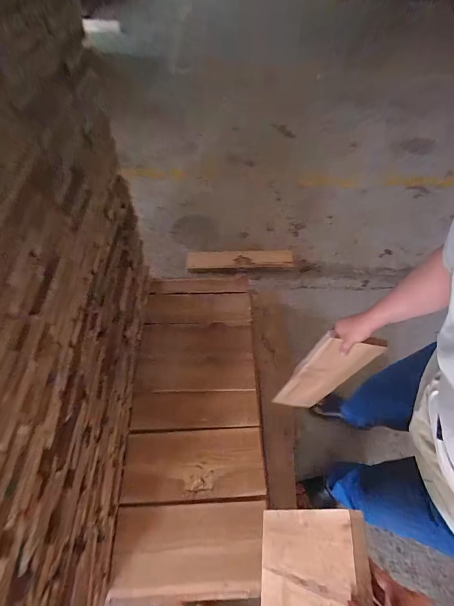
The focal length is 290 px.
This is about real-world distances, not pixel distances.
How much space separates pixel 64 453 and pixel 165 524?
0.510 m

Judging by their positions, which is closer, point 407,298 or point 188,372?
point 407,298

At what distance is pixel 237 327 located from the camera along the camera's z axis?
4.249 ft

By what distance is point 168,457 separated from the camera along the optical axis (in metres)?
1.032

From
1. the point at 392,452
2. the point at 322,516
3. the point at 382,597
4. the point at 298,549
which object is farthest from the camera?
the point at 392,452

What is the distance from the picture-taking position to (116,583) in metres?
0.840

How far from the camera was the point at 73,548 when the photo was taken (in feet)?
2.112

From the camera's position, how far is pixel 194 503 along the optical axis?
0.960 m

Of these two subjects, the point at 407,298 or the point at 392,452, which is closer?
the point at 407,298

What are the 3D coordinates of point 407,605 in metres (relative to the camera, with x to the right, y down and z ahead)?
(0.233, 0.390, 0.376)

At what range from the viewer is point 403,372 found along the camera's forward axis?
0.771 metres

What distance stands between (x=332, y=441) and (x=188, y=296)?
2.964 ft

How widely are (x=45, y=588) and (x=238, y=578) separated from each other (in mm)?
550

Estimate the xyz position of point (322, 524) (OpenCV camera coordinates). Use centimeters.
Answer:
(17.8, 41.1, 54.0)

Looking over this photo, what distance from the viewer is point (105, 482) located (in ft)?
3.066

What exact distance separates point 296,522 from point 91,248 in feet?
2.693

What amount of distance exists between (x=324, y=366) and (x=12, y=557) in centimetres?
75.2

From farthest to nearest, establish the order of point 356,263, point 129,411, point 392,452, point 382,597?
point 356,263 → point 392,452 → point 129,411 → point 382,597

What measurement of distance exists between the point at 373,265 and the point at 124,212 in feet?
5.158

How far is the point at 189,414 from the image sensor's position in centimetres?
111.9

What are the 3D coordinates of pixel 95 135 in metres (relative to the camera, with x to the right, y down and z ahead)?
(-0.353, -0.450, 0.782)

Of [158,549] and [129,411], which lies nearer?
[158,549]

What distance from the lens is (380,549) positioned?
1.052 m
